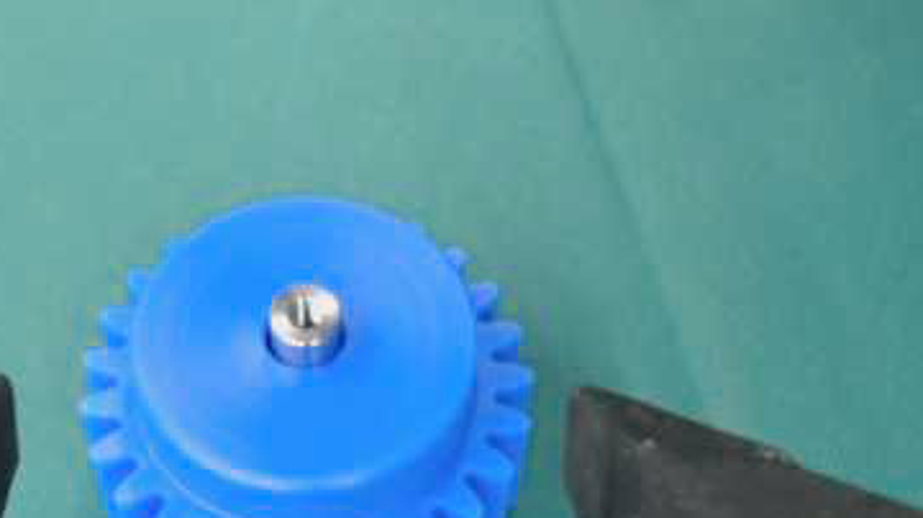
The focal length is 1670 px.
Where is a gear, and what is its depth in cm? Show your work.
Location: (303, 409)
Edge pixels: (80, 403), (527, 445)
Span in pixels = sqrt((527 - 80)^2 + (445 - 403)^2) = 449 px
True span ≈ 7.8 cm
Depth = focal length * true span / span in pixels = 1670 * 7.8 / 449 = 29.0 cm
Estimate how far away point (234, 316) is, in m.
0.283
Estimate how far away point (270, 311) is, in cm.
27.6
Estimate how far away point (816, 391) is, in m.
0.324
